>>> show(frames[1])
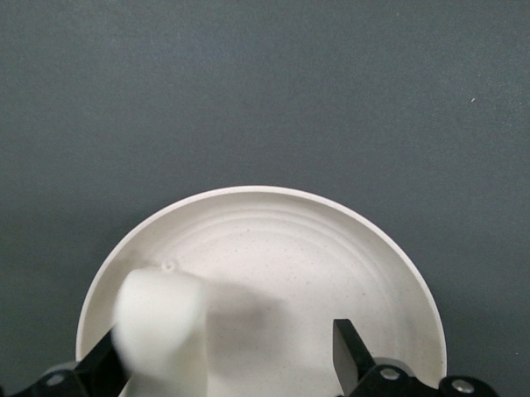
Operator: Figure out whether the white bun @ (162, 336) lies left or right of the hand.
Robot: Left
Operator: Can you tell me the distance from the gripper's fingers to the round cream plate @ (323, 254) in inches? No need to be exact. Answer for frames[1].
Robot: Approximately 3 inches
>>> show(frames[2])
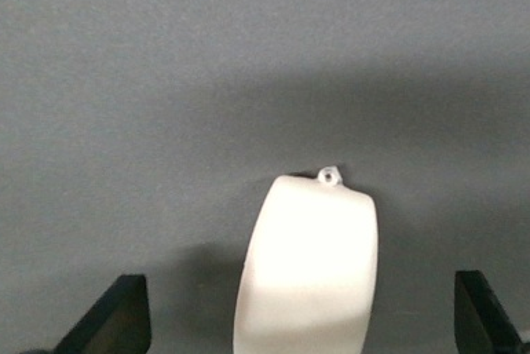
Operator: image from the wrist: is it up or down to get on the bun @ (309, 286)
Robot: Up
